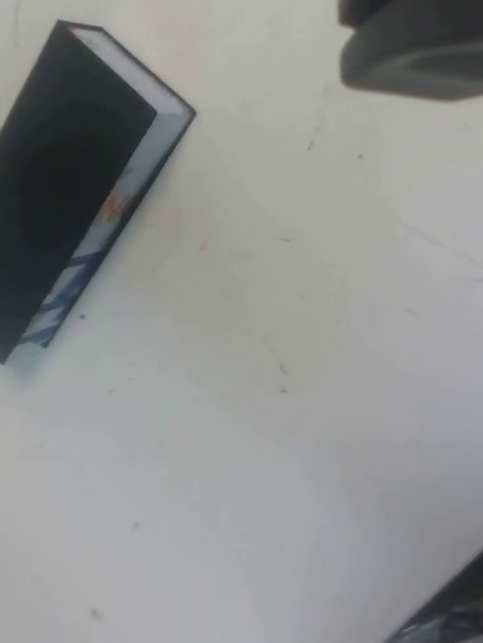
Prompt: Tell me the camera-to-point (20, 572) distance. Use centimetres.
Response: 54.5

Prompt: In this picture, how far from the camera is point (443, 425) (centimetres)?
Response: 38.5

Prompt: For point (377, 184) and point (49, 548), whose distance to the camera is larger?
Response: point (49, 548)

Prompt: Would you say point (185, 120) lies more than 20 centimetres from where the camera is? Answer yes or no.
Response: yes

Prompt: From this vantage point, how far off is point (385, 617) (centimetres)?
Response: 42.3

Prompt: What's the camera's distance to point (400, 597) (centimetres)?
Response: 41.6

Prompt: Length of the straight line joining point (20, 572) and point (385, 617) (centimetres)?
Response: 25.7

